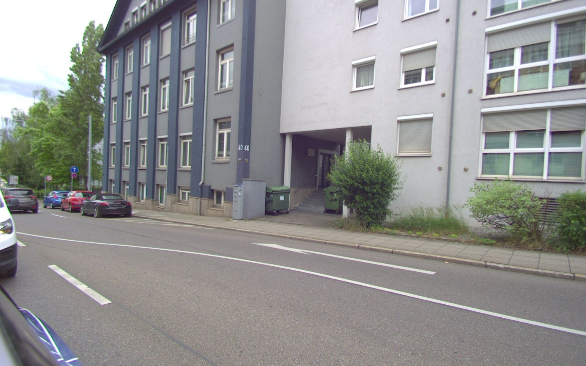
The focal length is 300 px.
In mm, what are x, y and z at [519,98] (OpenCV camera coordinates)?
(7539, -2665, 9956)

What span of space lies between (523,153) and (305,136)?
36.8 ft

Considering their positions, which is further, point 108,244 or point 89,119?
point 89,119

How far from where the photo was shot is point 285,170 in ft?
55.4

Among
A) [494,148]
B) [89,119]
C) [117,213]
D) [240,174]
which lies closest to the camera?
[494,148]

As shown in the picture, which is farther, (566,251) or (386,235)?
(386,235)

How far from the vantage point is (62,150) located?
36.2 m

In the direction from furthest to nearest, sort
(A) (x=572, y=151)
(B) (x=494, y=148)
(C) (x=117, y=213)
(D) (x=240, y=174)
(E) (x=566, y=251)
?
(C) (x=117, y=213) > (D) (x=240, y=174) > (B) (x=494, y=148) > (A) (x=572, y=151) > (E) (x=566, y=251)

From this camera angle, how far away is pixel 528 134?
10.0 m

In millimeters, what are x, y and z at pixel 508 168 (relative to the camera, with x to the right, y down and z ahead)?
(7456, -439, 10306)

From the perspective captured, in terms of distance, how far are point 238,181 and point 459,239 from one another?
991cm

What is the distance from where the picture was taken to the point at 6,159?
68.1m

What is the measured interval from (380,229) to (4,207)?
9.75 meters

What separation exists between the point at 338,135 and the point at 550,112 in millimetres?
9825

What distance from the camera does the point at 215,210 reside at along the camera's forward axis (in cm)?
1633

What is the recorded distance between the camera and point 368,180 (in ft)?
33.3

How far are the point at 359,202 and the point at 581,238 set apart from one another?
227 inches

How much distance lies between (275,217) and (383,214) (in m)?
6.08

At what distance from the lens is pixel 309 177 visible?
19.3m

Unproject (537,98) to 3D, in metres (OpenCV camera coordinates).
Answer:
(7.90, -2.59, 9.65)

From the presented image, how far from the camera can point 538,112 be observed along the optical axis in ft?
32.0

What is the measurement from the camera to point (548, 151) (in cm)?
959

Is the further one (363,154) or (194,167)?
(194,167)
